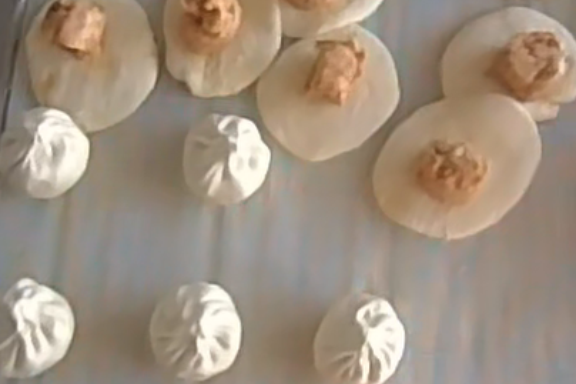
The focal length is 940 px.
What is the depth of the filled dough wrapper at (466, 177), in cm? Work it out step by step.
Edge pixels: (372, 167), (538, 167)
Actual size ≈ 10.5 cm
Size in the image = 538 − 372 = 166 px
Depth = focal length × actual size / size in the image = 940 × 10.5 / 166 = 59.5 cm
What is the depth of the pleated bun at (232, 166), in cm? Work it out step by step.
Edge pixels: (226, 114), (226, 207)
Actual size ≈ 5.8 cm
Size in the image = 207 − 114 = 93 px
Depth = focal length × actual size / size in the image = 940 × 5.8 / 93 = 58.6 cm
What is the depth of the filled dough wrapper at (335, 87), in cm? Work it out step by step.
Edge pixels: (255, 95), (399, 95)
Actual size ≈ 9.3 cm
Size in the image = 399 − 255 = 144 px
Depth = focal length × actual size / size in the image = 940 × 9.3 / 144 = 60.7 cm
